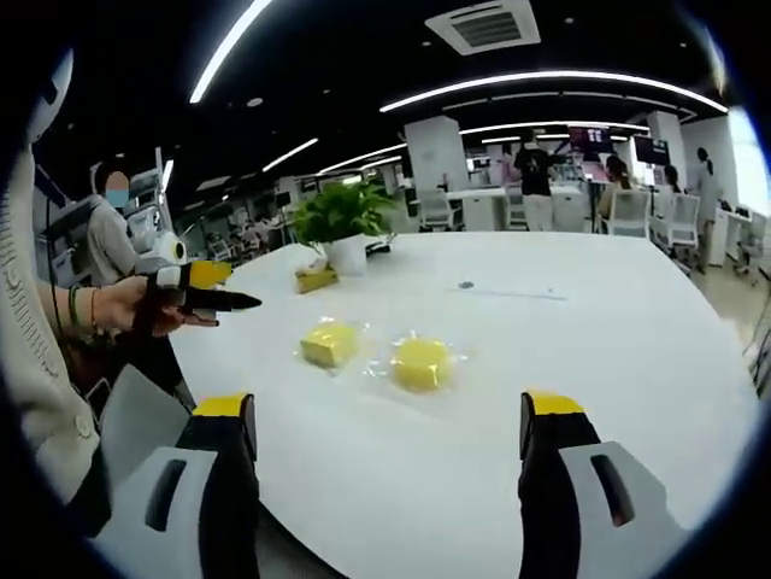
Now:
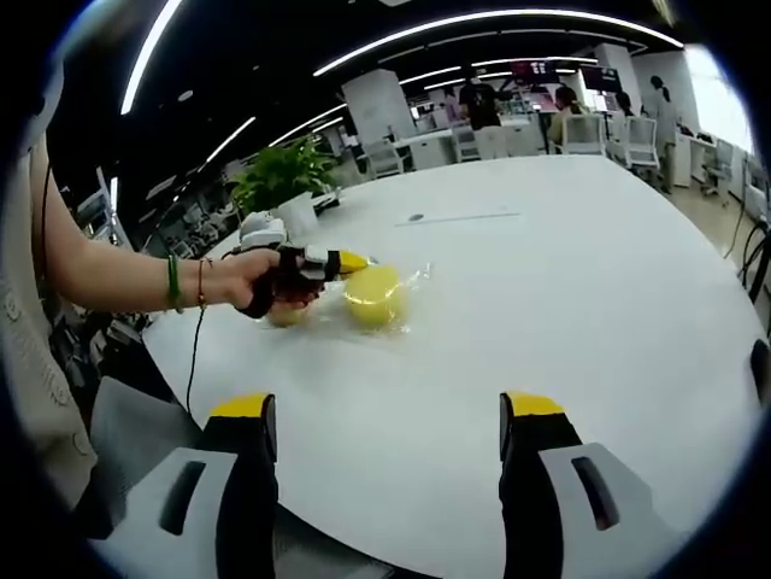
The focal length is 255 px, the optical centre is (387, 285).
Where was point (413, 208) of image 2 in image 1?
[464, 273]
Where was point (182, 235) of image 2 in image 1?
[224, 234]
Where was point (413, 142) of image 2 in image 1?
[466, 197]
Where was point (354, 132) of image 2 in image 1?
[410, 174]
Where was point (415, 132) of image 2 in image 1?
[468, 185]
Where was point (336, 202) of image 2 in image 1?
[387, 248]
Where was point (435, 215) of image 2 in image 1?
[484, 285]
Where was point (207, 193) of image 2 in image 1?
[256, 201]
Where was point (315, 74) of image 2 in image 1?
[381, 109]
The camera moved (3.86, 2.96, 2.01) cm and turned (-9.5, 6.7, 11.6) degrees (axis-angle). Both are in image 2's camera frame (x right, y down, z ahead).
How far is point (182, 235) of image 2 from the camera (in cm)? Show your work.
In image 1: (224, 234)
Lens distortion: too large to triangulate
Depth by eye ≈ 436.1 cm
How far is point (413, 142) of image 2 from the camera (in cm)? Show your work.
In image 1: (466, 197)
Lens distortion: too large to triangulate
Depth by eye ≈ 284.0 cm
